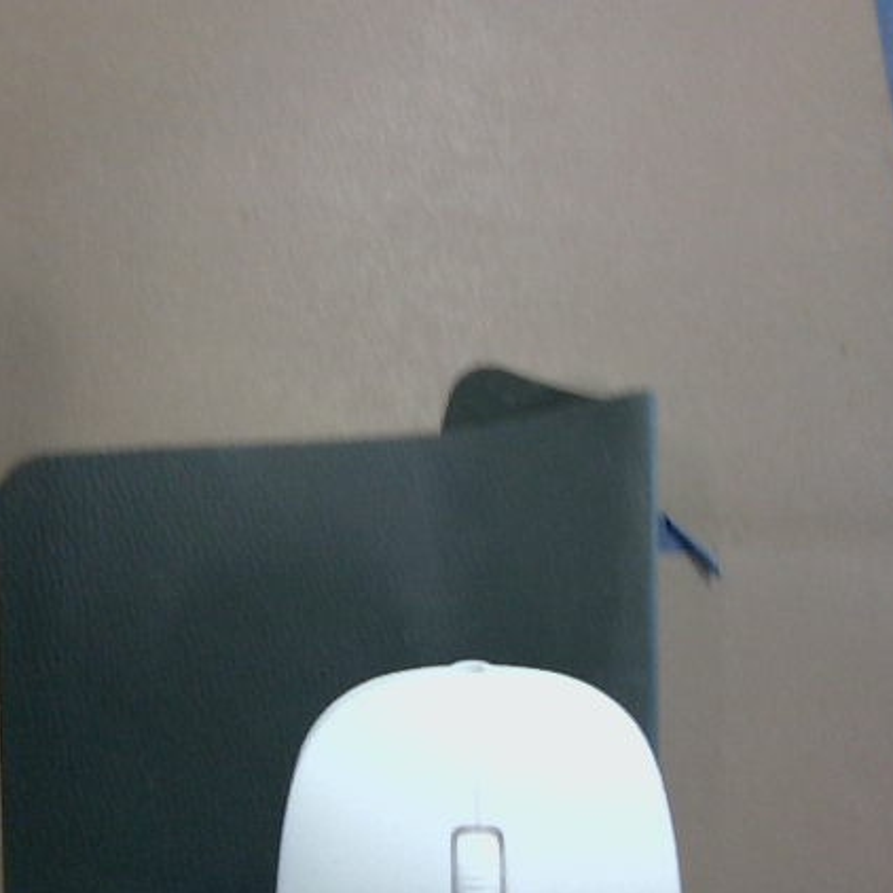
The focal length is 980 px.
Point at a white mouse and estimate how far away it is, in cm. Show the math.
Position in the image: (477, 866)
Edges: (282, 839), (673, 839)
Span in pixels = 673 - 282 = 391 px
Physical span ≈ 5.2 cm
Depth = focal length * physical span / span in pixels = 980 * 5.2 / 391 = 13.0 cm
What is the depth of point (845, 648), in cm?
24.4
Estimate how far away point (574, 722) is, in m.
0.138
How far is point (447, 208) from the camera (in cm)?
25.5
